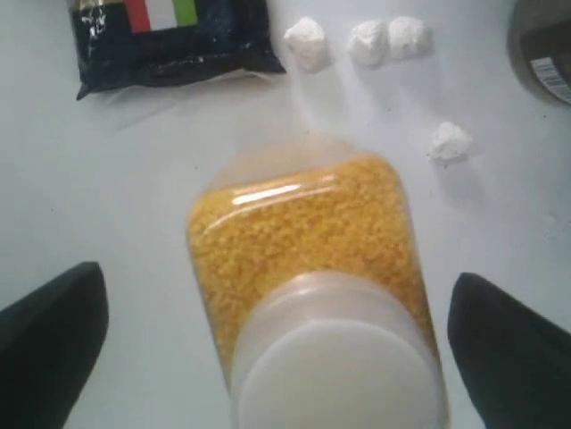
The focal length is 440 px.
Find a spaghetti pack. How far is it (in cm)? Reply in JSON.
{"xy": [170, 40], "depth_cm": 20.6}
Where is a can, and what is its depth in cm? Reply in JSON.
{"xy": [544, 46], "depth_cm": 19.4}
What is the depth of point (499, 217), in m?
0.235
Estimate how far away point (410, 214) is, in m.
0.235
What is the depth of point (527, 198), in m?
0.234
